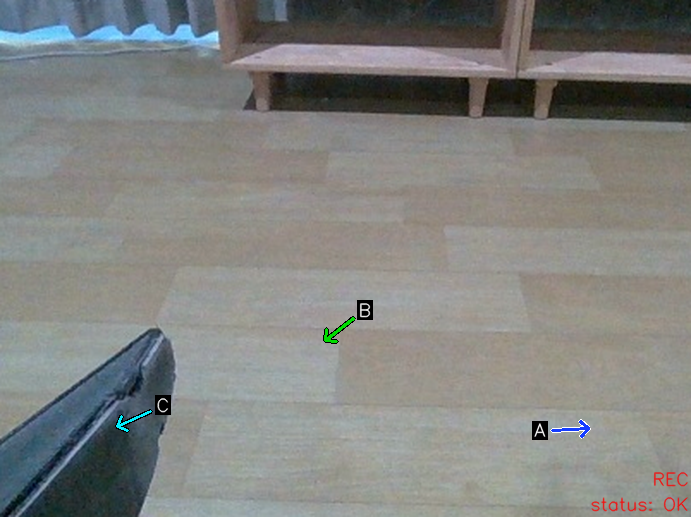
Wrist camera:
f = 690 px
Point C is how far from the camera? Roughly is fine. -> 0.09 metres
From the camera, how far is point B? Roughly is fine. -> 0.86 metres
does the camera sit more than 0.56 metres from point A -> yes
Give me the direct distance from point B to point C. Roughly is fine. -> 0.77 metres
